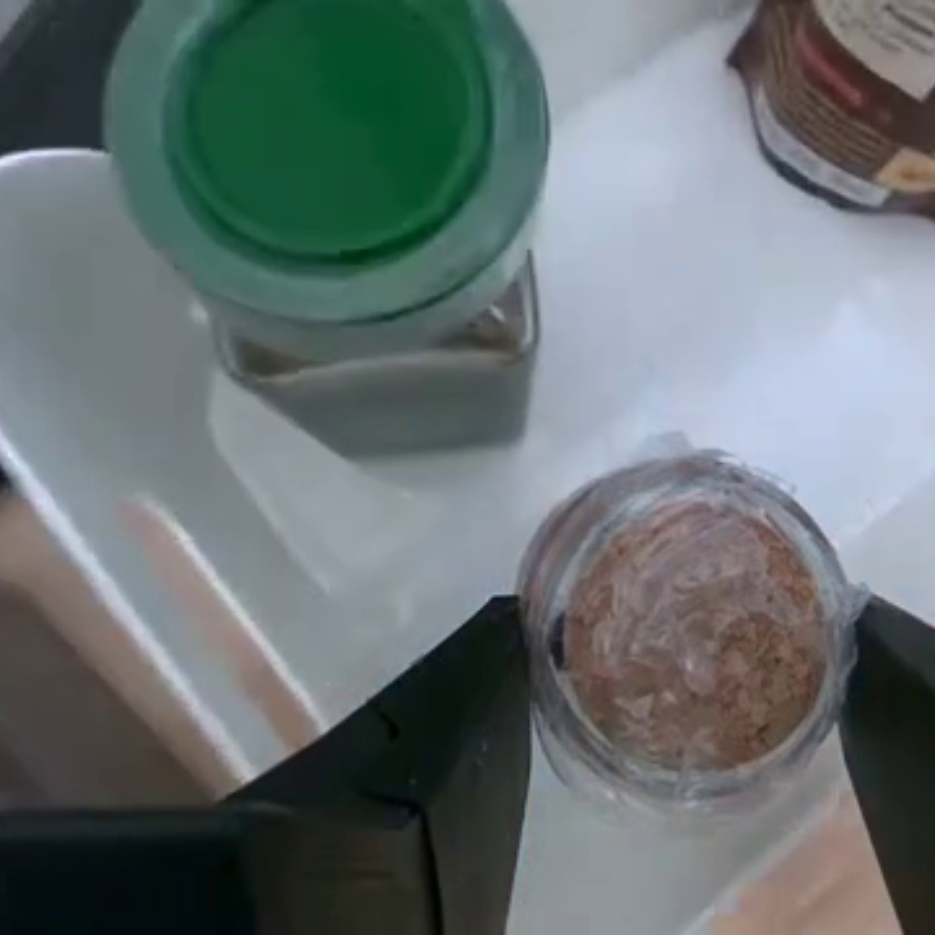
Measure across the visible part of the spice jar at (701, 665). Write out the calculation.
Real size ≈ 3.8 cm
Edge pixels: (672, 461), (722, 809)
Size in the image = √((722 - 672)² + (809 - 461)²) = 352 px
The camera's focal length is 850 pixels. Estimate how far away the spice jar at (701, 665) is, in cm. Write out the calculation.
Depth = focal length · real size / size in the image = 850 · 3.8 / 352 = 9.2 cm
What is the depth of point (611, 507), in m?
0.09
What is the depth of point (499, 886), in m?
0.08
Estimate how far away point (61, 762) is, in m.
0.14
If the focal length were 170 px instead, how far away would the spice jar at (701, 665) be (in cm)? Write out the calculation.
Depth = focal length · real size / size in the image = 170 · 3.8 / 352 = 1.8 cm
